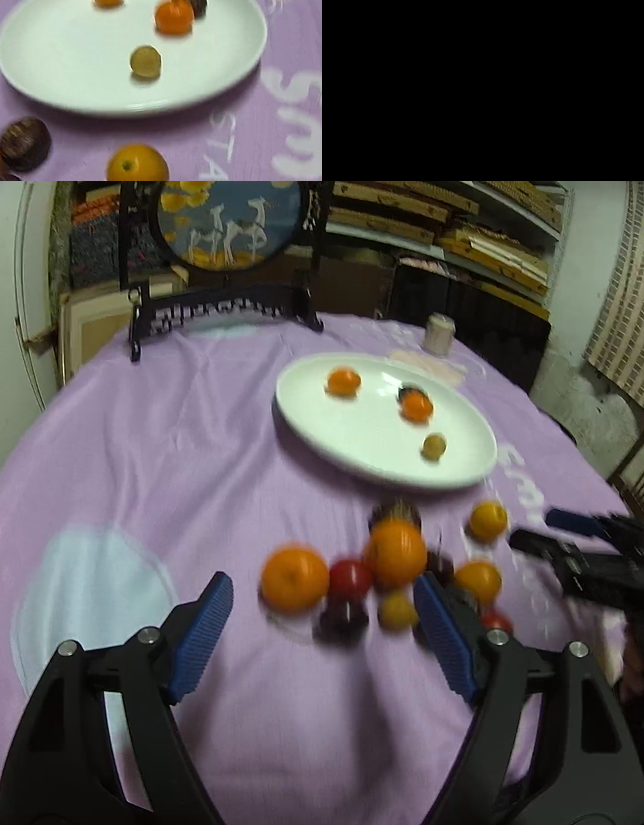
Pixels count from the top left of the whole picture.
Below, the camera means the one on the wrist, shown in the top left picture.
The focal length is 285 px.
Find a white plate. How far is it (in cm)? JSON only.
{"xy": [61, 70], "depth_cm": 24.3}
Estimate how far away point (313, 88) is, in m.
0.22
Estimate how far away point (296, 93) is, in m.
0.21
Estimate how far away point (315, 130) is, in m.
0.19
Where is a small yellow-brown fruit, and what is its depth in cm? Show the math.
Position in the image: (145, 61)
Opposite edges: (145, 45), (145, 81)
Size in the image = 81 - 45 = 36 px
Actual size: about 2.9 cm
Depth = focal length * actual size / size in the image = 285 * 2.9 / 36 = 23.0 cm
